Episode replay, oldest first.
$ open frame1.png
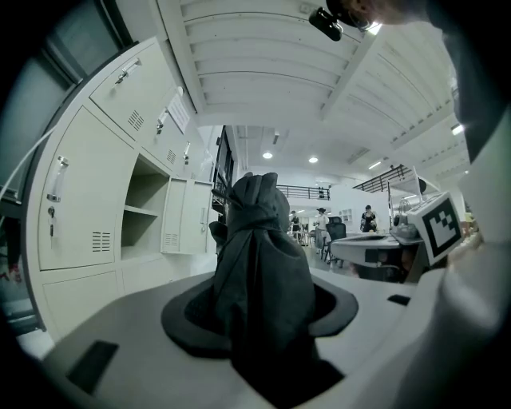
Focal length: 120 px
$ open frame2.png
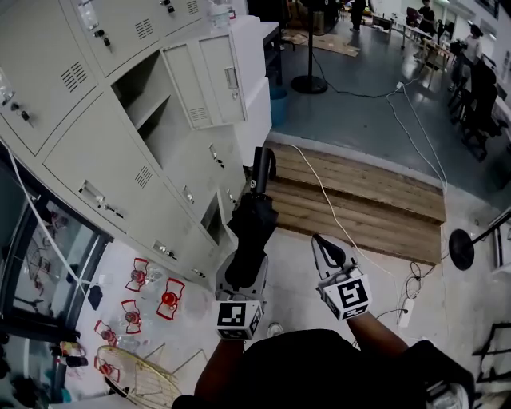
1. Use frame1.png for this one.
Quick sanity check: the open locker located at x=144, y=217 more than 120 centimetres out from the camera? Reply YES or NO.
NO
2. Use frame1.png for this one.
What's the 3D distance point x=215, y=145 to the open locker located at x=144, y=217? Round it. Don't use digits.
two hundred forty-six centimetres
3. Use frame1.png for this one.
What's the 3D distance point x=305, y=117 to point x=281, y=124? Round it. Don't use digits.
forty-four centimetres
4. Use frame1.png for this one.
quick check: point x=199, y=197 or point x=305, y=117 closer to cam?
point x=199, y=197
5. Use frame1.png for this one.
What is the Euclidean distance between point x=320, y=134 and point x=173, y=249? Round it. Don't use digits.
two hundred thirty-four centimetres
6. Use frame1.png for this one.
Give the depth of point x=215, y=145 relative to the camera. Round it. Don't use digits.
two hundred fifty-two centimetres
